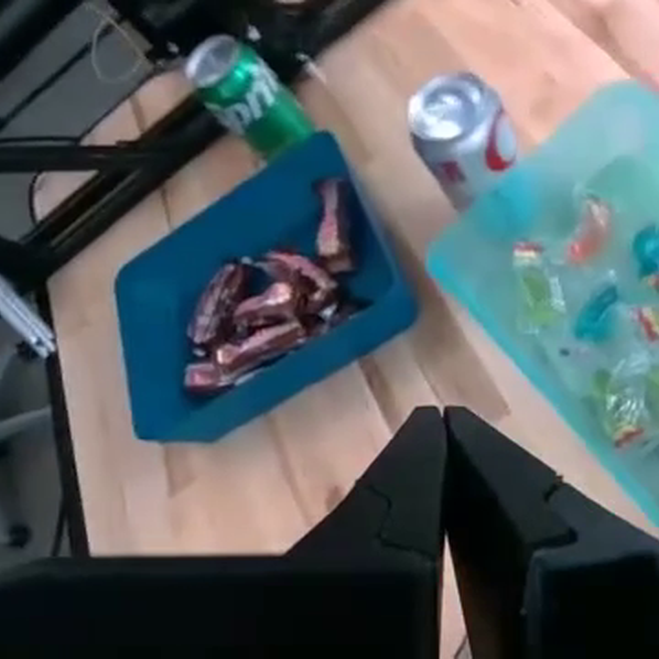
Prompt: If a wiper moved leftward across the whole photo, which would it pass later, the red soda can at pixel x=460, y=125 or the brown candy at pixel x=334, y=249? Answer in JSON.
Response: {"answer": "the brown candy"}

Prompt: If you nudge a selection box from the red soda can at pixel x=460, y=125 to the brown candy at pixel x=334, y=249 on this image using arrow keys, do you press right or left? Answer in JSON.
Response: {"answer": "left"}

